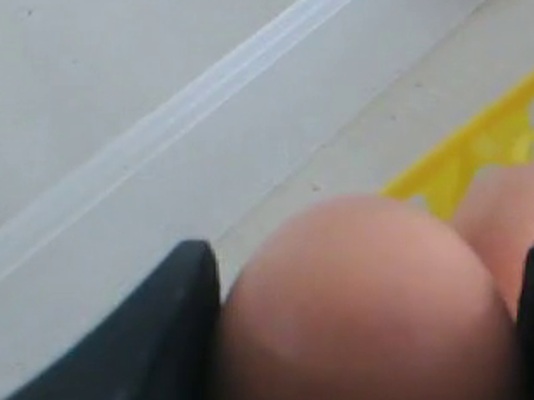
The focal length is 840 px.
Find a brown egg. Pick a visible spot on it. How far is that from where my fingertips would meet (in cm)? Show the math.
Where the fingertips would meet: at (371, 301), depth: about 12.0 cm
Brown egg: at (368, 376), depth: about 8.8 cm
Ahead = object depth - fingertip depth = 8.8 - 12.0 = -3.2 cm
Right of the fingertips: about 0.0 cm
Down from the fingertips: about -0.1 cm
Distance = sqrt(ahead^2 + right^2 + down^2) = sqrt((-3.2)^2 + 0.0^2 + (-0.1)^2) = 3.2 cm
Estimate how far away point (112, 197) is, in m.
0.20
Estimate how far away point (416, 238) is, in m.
0.10
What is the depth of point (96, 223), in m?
0.20
